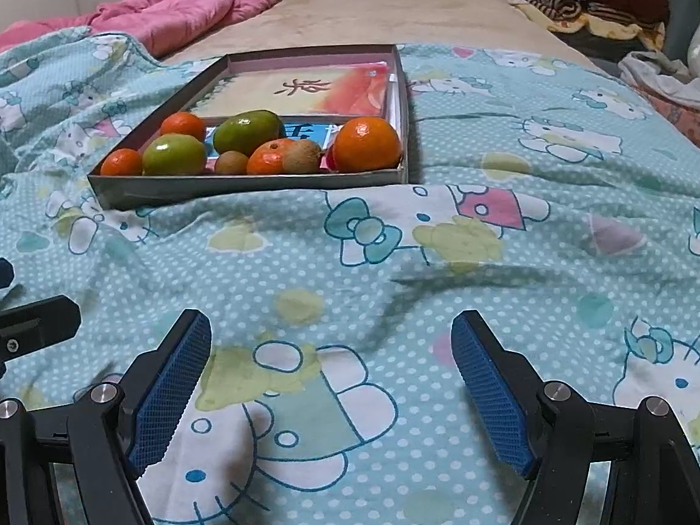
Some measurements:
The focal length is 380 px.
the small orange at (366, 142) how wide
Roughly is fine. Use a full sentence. Edge to edge, the small orange at (366, 142) spans 4 cm.
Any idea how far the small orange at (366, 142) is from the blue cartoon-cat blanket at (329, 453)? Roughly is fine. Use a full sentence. The estimated distance from the blue cartoon-cat blanket at (329, 453) to the small orange at (366, 142) is 15 cm.
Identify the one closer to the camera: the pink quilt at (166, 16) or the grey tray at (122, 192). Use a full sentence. Between the grey tray at (122, 192) and the pink quilt at (166, 16), the nearer to the camera turns out to be the grey tray.
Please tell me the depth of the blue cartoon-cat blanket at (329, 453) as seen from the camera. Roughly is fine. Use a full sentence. The blue cartoon-cat blanket at (329, 453) sits 12 cm from the camera.
